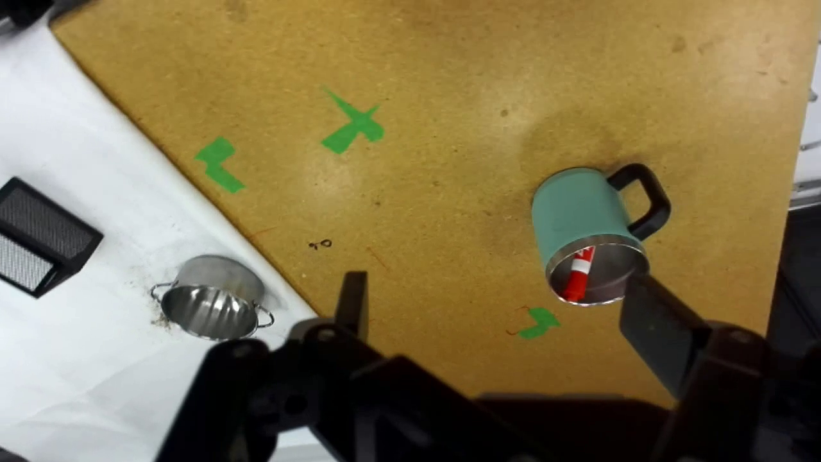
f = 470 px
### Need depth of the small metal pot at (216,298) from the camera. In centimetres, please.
~63.2 cm

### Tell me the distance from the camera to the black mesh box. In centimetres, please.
~54.8 cm

